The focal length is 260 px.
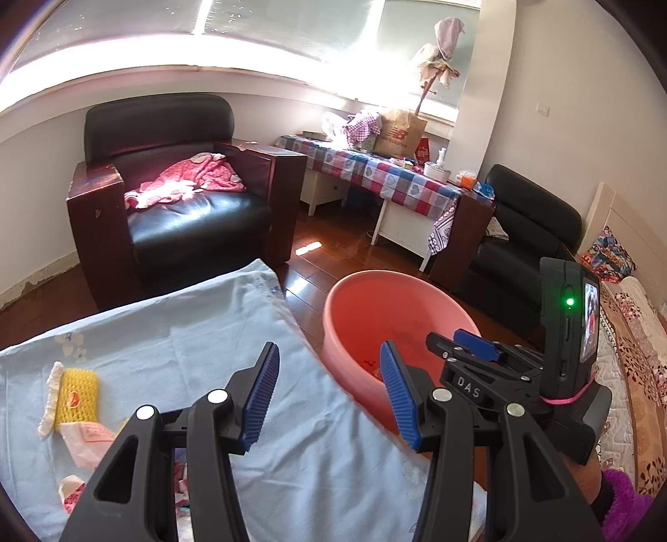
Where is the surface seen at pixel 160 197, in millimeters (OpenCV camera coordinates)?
(-646, -323, 775)

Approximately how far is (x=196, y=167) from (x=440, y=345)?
115.8 cm

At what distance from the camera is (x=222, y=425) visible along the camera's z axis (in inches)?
2.59

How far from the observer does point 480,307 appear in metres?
1.245

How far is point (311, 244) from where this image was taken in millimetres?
1476

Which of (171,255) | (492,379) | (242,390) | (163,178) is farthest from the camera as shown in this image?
(163,178)

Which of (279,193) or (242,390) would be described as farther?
(279,193)

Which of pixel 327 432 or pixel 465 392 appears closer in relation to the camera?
pixel 465 392

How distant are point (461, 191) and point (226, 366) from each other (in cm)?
146.3

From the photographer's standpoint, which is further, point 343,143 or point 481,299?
point 343,143

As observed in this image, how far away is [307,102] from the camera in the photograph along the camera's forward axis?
5.104 ft

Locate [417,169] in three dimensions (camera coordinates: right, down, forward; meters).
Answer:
(0.527, -0.690, 1.392)

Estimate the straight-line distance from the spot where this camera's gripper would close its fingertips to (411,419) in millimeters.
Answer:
65

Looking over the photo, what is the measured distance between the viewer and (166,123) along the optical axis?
82.7 centimetres

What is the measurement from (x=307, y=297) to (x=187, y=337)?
33.03 inches

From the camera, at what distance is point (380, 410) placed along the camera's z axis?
248 mm

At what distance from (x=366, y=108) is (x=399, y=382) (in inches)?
93.91

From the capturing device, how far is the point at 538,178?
1270mm

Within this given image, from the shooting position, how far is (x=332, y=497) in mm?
163

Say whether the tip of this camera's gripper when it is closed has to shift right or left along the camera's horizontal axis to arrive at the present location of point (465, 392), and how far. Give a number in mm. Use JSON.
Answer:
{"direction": "right", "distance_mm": 85}

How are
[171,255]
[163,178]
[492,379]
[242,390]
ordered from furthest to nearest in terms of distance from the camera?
[163,178]
[171,255]
[492,379]
[242,390]

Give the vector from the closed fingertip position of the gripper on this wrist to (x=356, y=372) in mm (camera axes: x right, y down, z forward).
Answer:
(24, 51, 104)

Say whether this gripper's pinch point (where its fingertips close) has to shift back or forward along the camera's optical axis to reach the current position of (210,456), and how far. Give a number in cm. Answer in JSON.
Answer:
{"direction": "back", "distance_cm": 8.0}

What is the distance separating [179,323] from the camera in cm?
27.4

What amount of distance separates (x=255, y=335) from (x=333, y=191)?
5.801ft

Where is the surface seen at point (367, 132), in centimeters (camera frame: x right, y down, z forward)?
(23.9, -100.9, 149.3)

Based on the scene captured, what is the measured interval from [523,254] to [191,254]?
1.618 m
